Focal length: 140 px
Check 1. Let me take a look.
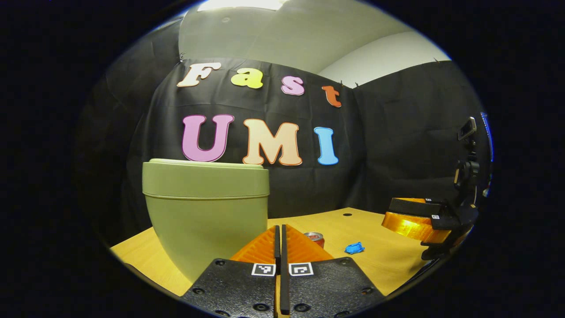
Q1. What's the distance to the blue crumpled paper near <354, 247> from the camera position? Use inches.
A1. The blue crumpled paper near <354, 247> sits about 12.3 inches away.

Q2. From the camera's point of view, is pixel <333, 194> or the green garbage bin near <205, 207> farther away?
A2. pixel <333, 194>

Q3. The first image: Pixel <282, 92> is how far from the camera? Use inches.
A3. 33.4 inches, roughly.

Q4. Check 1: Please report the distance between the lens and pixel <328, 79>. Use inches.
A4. Roughly 40.7 inches from the viewpoint.

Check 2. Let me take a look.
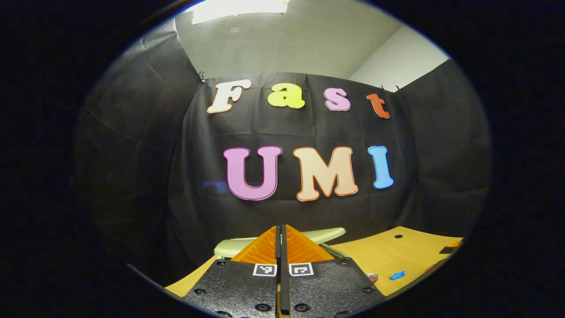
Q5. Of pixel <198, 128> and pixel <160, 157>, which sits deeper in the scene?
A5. Pixel <198, 128> is the farther one.

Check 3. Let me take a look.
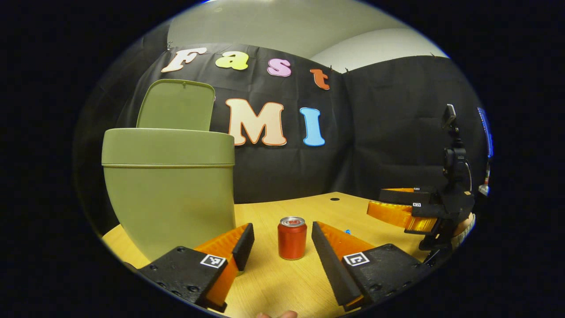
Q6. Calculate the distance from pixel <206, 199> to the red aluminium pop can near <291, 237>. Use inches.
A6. The distance is about 6.2 inches.

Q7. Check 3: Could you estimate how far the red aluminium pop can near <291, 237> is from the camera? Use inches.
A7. It's 8.3 inches away.

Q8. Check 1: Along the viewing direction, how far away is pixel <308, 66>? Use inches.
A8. I'd estimate 61.6 inches.

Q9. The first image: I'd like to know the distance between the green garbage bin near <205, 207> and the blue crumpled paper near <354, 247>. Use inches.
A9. My estimate is 16.8 inches.

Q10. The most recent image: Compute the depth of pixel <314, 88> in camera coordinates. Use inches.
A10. I'd say 34.6 inches.

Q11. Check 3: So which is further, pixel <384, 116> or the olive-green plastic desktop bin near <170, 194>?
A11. I think pixel <384, 116>.

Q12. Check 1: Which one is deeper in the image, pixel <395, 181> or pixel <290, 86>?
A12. Looks like pixel <290, 86>.

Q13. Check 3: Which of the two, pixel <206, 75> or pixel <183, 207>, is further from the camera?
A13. Pixel <206, 75>, by depth.

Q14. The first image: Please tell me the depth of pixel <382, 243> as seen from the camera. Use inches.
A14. Somewhere near 11.4 inches.

